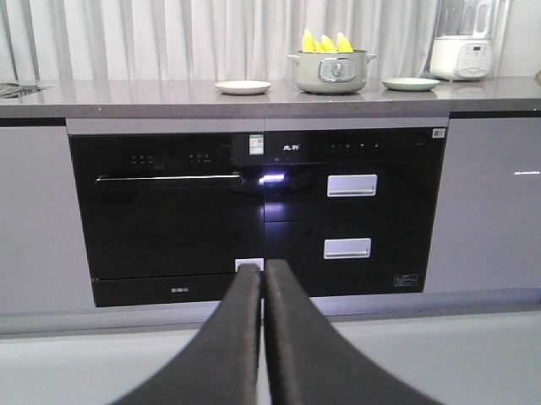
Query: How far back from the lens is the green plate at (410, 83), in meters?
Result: 1.55
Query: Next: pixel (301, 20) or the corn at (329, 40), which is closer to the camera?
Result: corn at (329, 40)
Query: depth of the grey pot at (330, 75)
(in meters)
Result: 1.34
